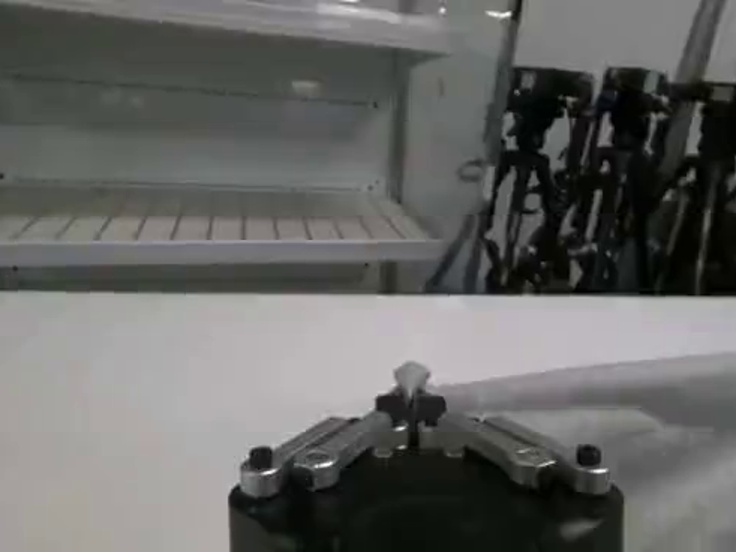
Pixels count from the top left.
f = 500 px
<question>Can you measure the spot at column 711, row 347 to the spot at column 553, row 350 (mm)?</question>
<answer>179</answer>
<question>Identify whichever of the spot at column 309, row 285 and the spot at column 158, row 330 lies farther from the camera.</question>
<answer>spot at column 309, row 285</answer>
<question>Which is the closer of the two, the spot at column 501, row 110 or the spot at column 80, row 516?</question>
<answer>spot at column 80, row 516</answer>
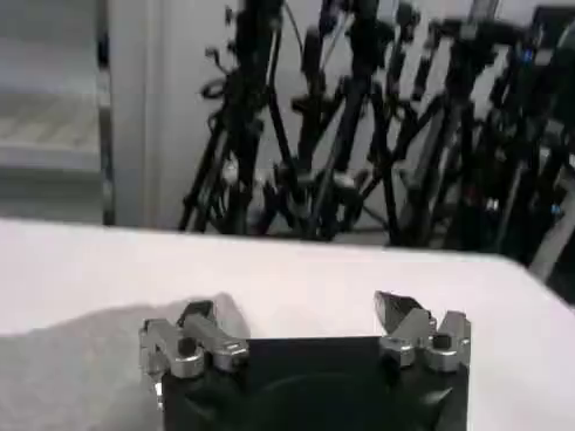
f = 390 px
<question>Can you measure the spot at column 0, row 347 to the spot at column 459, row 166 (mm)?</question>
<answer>1026</answer>
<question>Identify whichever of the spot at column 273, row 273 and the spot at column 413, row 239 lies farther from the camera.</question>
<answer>spot at column 413, row 239</answer>
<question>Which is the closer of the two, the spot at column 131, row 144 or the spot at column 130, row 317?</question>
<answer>spot at column 130, row 317</answer>
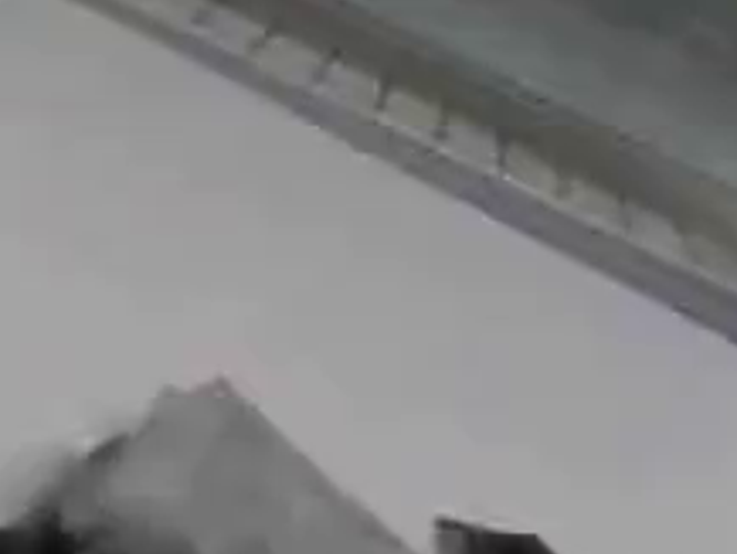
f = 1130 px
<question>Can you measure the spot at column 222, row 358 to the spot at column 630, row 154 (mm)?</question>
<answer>982</answer>
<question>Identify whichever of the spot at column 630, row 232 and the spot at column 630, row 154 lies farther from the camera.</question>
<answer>spot at column 630, row 154</answer>
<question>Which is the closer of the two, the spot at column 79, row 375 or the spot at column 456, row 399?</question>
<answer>spot at column 79, row 375</answer>
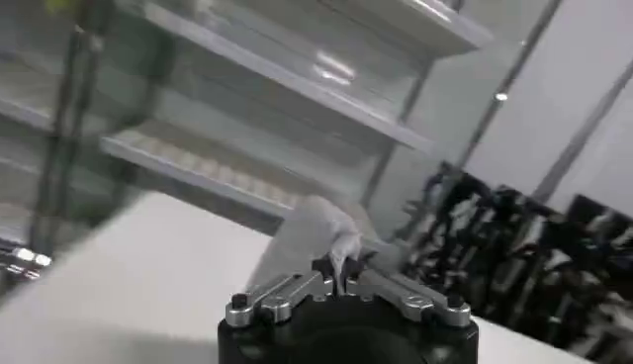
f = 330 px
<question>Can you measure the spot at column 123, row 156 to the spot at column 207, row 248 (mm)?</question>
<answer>554</answer>
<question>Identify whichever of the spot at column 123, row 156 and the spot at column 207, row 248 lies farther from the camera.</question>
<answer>spot at column 123, row 156</answer>
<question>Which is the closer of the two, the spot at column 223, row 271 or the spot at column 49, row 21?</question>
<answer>spot at column 223, row 271</answer>
